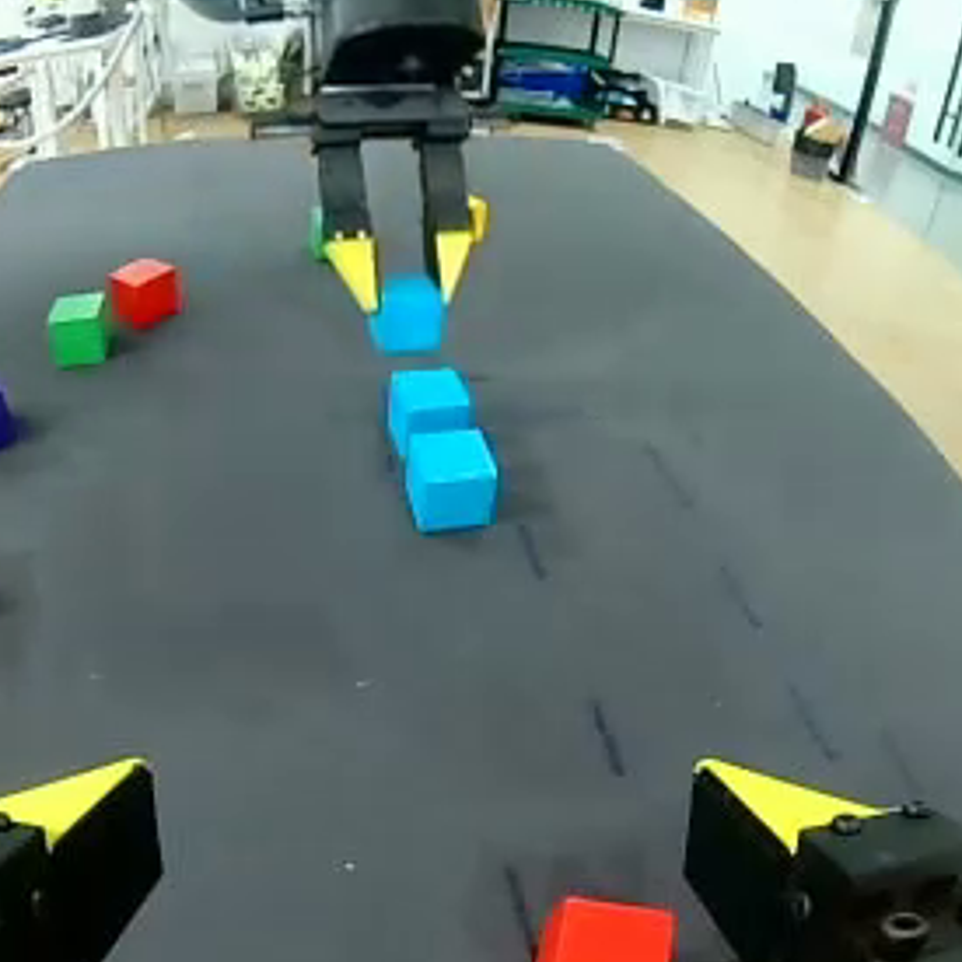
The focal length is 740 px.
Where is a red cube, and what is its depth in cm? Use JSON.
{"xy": [603, 960], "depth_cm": 15.9}
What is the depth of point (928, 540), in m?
0.333
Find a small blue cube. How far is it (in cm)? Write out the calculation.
Pixel: (446, 470)
Opposite edges: (453, 432), (453, 529)
Size in the image = 529 − 432 = 97 px
Actual size ≈ 4.0 cm
Distance from the camera = focal length × actual size ÷ size in the image = 740 × 4.0 ÷ 97 = 30.5 cm
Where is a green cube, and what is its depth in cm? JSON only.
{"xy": [82, 327], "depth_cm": 35.8}
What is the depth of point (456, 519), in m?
0.304
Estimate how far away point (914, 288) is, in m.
2.635
